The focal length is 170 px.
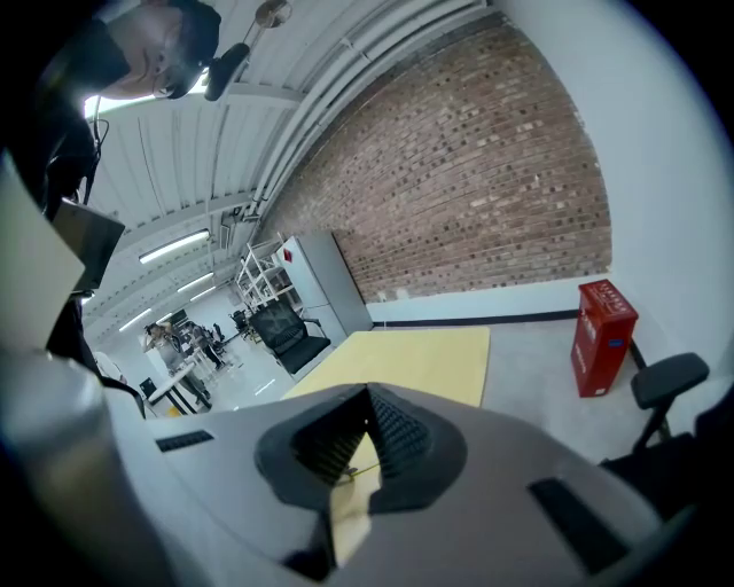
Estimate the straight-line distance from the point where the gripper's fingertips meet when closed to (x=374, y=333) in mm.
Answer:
664

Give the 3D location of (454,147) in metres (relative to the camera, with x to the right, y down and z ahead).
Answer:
(0.642, -1.104, 0.983)

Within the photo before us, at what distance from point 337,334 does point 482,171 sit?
2.14m

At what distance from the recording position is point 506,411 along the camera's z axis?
732mm

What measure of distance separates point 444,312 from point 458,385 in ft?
4.97

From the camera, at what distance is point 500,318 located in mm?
1369

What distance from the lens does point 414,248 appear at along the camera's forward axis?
159.8 cm

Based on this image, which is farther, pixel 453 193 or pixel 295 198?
pixel 295 198

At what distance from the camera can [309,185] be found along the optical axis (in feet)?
6.37

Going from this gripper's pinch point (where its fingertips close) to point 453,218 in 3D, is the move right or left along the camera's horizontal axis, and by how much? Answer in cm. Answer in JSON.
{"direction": "right", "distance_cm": 70.0}

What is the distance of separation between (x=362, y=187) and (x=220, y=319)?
5114 mm

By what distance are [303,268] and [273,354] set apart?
0.94m

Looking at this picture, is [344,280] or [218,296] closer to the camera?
[344,280]

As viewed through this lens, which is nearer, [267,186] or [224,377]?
[267,186]

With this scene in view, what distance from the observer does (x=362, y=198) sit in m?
1.64

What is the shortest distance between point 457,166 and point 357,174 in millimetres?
951

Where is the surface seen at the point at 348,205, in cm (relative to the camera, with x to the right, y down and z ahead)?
(-22.6, -98.5, 178.1)

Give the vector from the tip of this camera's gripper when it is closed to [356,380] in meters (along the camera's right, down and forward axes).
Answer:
(-0.032, 0.214, 0.404)

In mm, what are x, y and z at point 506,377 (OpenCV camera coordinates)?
(915, 551, 909)

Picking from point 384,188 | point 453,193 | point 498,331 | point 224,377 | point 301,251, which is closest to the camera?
point 453,193

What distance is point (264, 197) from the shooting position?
215.7cm

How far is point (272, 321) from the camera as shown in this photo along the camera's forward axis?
1.67 metres

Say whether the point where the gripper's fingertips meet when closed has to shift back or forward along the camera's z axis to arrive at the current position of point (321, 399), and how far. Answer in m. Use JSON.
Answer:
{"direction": "back", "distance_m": 0.025}

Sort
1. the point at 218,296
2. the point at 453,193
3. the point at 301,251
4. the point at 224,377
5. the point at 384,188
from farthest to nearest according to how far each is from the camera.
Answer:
the point at 218,296
the point at 224,377
the point at 301,251
the point at 384,188
the point at 453,193

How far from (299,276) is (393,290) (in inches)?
43.39

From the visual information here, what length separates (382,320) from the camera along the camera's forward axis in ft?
7.62

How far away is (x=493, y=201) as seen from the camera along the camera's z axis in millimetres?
1027
